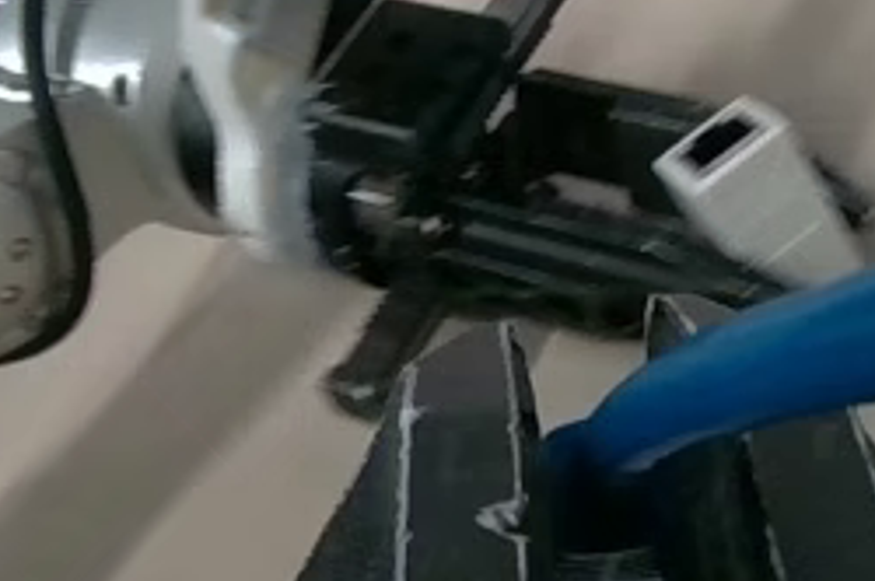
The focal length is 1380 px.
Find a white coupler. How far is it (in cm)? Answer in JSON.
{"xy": [743, 159], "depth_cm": 23.0}
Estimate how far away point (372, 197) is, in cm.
26.3
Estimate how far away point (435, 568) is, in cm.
6.8
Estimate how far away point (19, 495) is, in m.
0.353
